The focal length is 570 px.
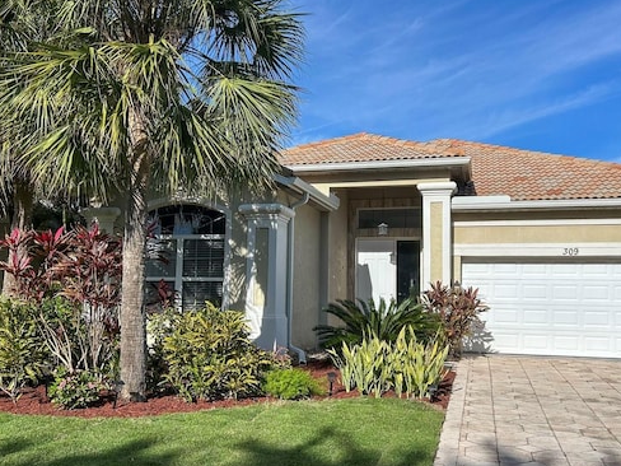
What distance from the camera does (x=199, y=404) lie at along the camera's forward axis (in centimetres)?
713

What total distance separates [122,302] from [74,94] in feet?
8.50

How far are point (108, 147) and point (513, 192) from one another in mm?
9510

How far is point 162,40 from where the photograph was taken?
6.62 meters

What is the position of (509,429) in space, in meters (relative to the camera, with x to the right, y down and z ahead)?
(2.23, 2.20, 6.36)

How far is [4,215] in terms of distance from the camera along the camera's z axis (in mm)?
10399

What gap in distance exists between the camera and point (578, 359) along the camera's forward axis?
39.6 ft

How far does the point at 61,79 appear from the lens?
6.30 metres

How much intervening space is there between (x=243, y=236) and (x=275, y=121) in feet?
12.5

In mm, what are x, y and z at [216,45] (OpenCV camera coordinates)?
(-1296, -2598, 7844)

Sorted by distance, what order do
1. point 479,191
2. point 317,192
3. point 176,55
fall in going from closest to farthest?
point 176,55 < point 317,192 < point 479,191

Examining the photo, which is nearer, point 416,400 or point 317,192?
point 416,400

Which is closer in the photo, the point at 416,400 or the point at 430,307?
the point at 416,400

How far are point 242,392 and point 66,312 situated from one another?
8.69 feet

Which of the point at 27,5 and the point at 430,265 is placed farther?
the point at 430,265

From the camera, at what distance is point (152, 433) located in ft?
18.6

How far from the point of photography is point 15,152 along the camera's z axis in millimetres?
7907

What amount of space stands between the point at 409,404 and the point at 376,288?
751cm

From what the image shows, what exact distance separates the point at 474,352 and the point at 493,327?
27.8 inches

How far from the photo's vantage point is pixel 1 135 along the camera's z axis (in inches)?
329

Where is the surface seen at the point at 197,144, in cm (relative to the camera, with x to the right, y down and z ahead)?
(-136, -107, 683)

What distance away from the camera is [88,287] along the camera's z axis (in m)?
7.49

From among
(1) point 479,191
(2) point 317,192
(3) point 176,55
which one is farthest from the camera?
(1) point 479,191
